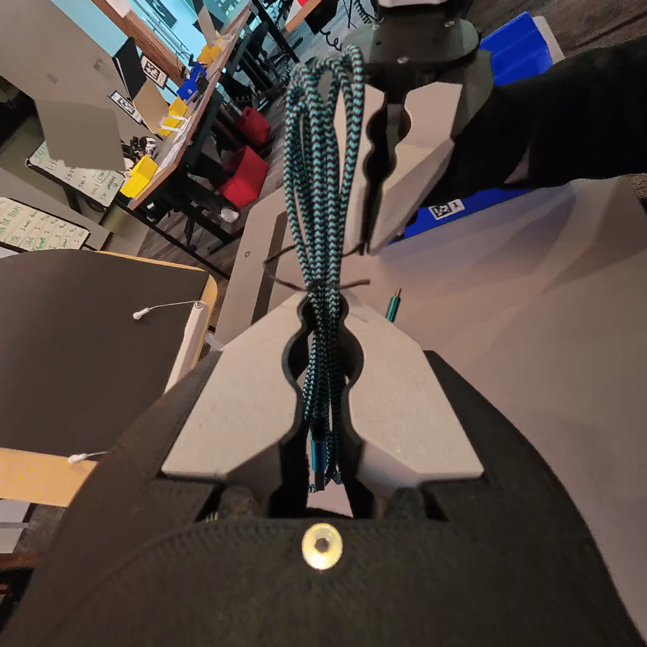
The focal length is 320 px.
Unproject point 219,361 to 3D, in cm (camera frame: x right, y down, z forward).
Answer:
(-2.9, 1.1, 9.1)

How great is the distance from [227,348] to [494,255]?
15.85 inches

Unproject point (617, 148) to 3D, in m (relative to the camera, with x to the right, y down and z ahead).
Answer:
(0.231, -0.137, 0.253)

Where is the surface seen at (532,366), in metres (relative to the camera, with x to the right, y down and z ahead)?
(0.210, 0.043, 0.325)

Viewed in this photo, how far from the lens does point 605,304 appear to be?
30.8 centimetres

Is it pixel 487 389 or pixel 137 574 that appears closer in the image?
pixel 137 574

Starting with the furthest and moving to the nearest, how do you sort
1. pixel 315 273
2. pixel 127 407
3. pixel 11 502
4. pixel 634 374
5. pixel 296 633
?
pixel 11 502, pixel 127 407, pixel 634 374, pixel 315 273, pixel 296 633

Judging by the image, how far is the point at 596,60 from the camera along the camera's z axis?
23.8 centimetres

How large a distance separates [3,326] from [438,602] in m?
0.62

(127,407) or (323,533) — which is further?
(127,407)

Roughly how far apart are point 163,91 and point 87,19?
1.96 metres

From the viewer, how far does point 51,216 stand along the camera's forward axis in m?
1.41

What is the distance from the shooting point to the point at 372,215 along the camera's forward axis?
134mm

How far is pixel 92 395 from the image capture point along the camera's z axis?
41.4 centimetres

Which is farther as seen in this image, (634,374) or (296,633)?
(634,374)

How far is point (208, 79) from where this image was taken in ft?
9.09

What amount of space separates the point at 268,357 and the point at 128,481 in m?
0.04

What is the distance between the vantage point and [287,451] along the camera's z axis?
70 mm

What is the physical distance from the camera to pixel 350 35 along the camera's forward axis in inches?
7.37

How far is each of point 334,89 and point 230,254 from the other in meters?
2.77

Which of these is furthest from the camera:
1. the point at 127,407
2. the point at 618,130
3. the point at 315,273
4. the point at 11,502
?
the point at 11,502

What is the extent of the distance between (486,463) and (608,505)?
288 mm

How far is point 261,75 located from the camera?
3.69m
